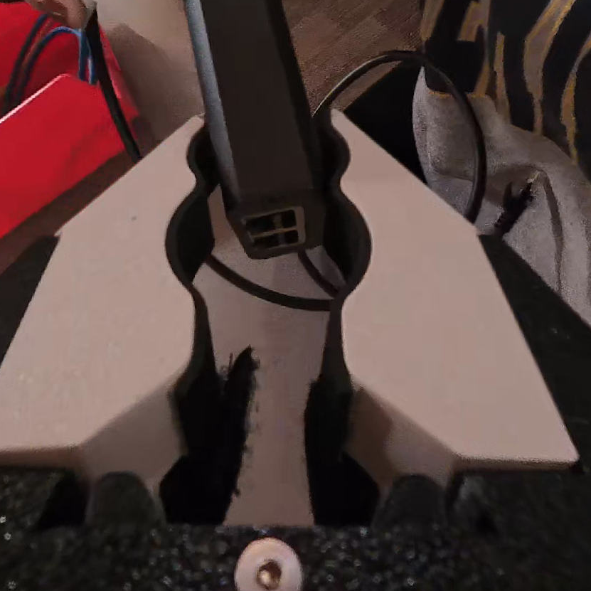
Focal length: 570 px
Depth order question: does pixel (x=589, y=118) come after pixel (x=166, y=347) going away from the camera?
yes
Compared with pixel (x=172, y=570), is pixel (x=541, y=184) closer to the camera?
no
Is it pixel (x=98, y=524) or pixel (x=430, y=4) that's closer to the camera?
pixel (x=98, y=524)
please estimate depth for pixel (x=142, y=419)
2.8 inches
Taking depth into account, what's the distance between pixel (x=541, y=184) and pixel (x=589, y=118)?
3.5 inches
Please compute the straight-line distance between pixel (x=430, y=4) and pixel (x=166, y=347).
11.2 inches
